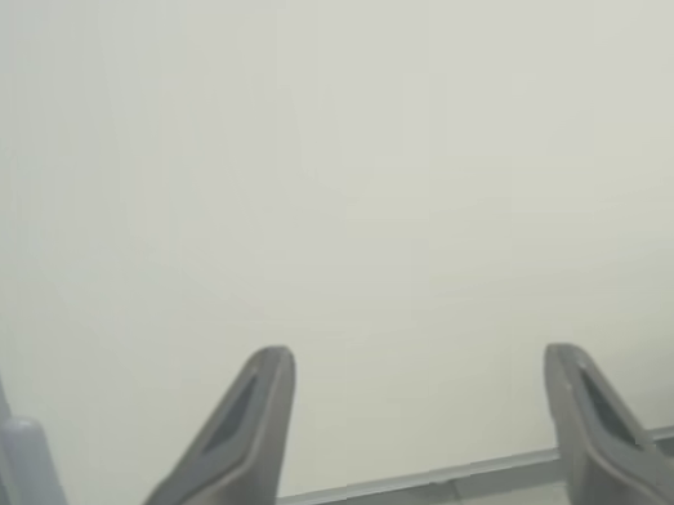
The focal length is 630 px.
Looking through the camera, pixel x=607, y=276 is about 73 centimetres away.
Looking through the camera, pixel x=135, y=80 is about 57 centimetres away.
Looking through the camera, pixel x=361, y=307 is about 69 centimetres away.
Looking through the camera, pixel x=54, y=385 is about 66 centimetres away.
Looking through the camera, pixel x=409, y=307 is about 70 centimetres away.
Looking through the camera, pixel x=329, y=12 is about 57 centimetres away.
